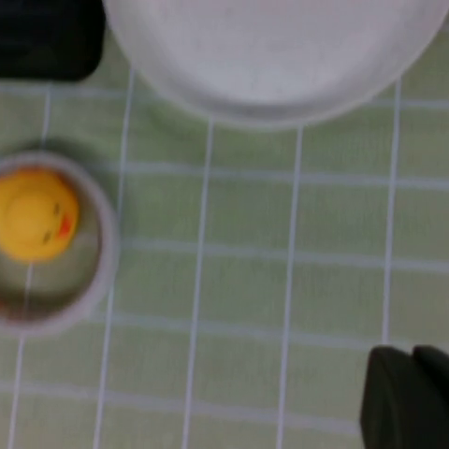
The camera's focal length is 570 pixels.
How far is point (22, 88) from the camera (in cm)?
33.0
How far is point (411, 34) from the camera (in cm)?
30.1
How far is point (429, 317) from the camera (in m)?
0.285
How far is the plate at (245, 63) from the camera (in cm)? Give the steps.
Actual size ≈ 14.9 cm
Edges: (131, 64), (411, 64)
Size in the image = 411 - 131 = 280 px
Depth = focal length · actual size / size in the image = 570 · 14.9 / 280 = 30.3 cm
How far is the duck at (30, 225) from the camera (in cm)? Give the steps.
Actual size ≈ 5.0 cm
Edges: (30, 168), (30, 262)
Size in the image = 262 - 168 = 94 px
Depth = focal length · actual size / size in the image = 570 · 5.0 / 94 = 30.3 cm
